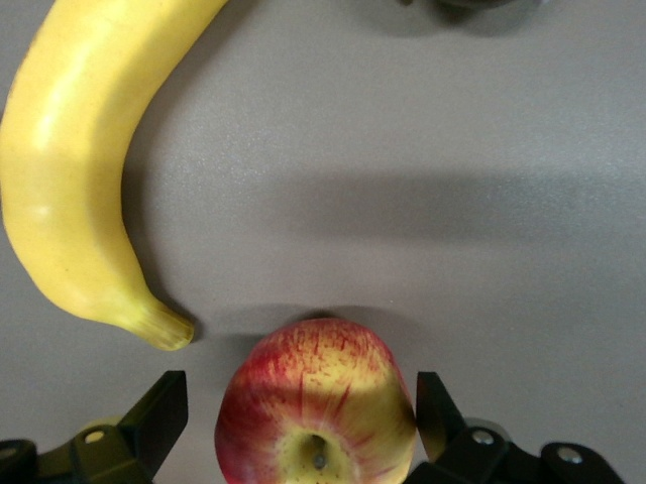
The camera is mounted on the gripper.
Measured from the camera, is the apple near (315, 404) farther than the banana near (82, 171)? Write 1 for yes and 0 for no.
0
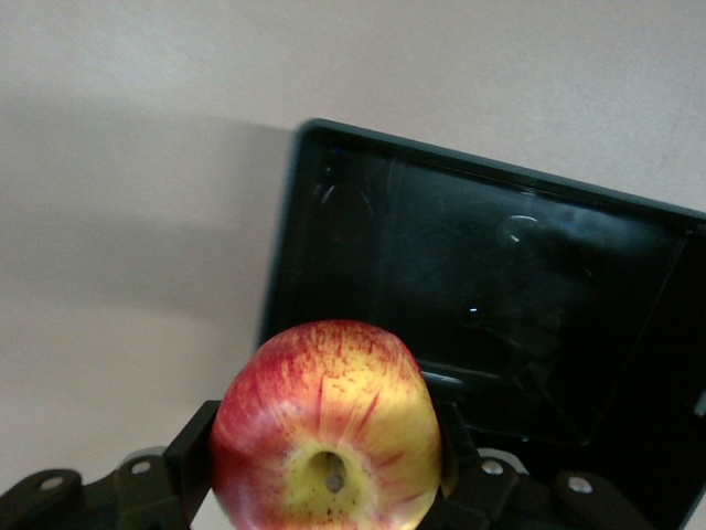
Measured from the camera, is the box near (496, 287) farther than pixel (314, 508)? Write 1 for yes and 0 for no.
1
